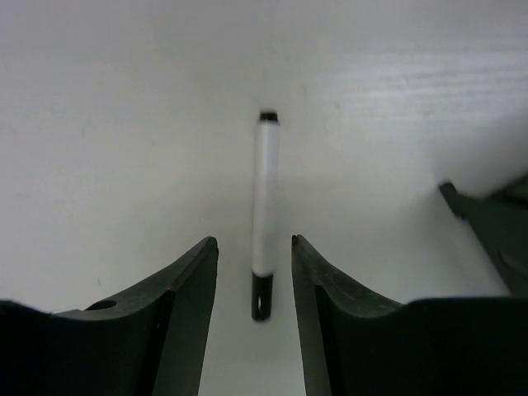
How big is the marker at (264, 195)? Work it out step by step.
Real span ~ 12.2 cm
Endpoints: (263, 320), (266, 111)
Span in the image = sqrt((266 - 263)**2 + (320 - 111)**2) = 209 px
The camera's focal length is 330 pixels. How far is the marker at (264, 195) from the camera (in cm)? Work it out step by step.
Distance from the camera = focal length * real span / span in the image = 330 * 12.2 / 209 = 19.3 cm
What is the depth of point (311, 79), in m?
0.176
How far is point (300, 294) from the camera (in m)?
0.105
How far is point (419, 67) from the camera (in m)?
0.165
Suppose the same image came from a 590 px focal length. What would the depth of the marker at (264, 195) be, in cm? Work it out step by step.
Distance from the camera = focal length * real span / span in the image = 590 * 12.2 / 209 = 34.4 cm
